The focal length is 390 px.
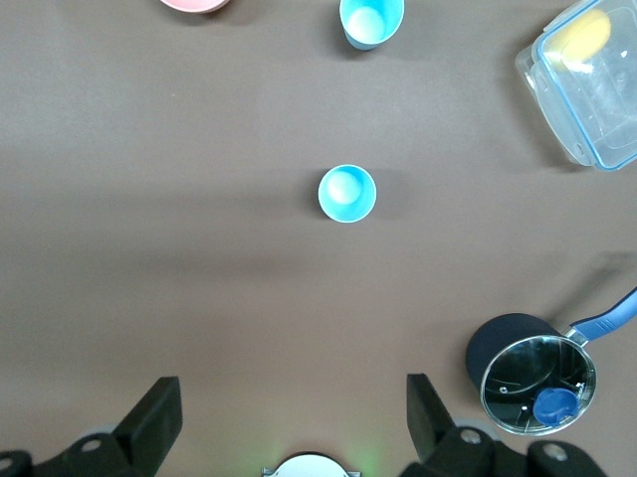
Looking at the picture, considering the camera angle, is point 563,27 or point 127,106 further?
point 127,106

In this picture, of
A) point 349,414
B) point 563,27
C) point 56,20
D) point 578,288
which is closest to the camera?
point 563,27

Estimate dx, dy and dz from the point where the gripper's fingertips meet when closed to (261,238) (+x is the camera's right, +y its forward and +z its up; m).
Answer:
(-0.085, 0.452, 0.063)

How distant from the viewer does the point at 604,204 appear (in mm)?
589

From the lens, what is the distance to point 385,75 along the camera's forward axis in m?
0.553

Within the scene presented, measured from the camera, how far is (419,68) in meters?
0.549

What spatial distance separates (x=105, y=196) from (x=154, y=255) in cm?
12.0

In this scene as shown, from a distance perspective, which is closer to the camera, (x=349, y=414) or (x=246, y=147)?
(x=246, y=147)

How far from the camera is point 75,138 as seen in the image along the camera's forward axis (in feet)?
1.917

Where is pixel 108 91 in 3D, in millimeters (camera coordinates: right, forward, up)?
(-315, 567, 220)

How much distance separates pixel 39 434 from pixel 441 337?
76.0cm

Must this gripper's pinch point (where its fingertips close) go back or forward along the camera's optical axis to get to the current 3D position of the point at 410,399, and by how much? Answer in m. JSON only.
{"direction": "back", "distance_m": 0.021}

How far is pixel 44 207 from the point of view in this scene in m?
0.610

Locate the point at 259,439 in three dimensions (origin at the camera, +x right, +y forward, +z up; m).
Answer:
(-0.114, 0.709, -0.371)

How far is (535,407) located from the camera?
0.554m

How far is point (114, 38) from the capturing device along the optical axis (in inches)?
21.60

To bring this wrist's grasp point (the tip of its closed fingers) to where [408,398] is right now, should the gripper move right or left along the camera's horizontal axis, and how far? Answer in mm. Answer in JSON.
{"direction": "right", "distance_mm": 44}

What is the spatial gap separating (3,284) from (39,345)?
4.73 inches

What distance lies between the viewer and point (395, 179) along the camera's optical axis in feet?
1.933

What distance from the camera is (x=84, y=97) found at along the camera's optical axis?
22.43 inches

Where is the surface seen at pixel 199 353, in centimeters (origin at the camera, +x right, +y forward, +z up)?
(-21.1, 66.7, -19.7)

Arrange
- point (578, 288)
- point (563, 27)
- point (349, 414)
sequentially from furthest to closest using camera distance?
point (349, 414), point (578, 288), point (563, 27)

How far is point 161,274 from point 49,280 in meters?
0.194

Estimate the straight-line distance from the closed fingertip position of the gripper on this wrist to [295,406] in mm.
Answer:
580

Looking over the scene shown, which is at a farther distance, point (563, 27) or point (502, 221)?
point (502, 221)

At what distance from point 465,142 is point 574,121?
138mm

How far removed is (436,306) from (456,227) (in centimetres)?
13.6
